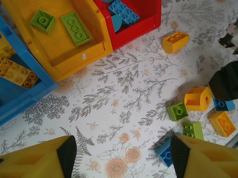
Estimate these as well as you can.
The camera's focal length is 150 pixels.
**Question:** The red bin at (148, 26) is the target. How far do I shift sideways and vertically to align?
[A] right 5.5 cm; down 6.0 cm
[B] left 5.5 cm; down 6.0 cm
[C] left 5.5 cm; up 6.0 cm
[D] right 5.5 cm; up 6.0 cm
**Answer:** D

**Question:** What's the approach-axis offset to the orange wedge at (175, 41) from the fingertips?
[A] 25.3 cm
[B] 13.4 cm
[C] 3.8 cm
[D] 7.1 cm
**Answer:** A

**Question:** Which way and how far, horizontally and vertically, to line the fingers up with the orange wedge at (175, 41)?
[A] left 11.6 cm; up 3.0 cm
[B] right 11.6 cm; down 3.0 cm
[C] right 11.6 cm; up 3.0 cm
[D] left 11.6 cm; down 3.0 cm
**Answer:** C

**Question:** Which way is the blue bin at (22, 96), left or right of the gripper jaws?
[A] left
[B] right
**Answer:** A

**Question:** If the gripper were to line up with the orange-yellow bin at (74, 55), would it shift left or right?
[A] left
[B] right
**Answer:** A

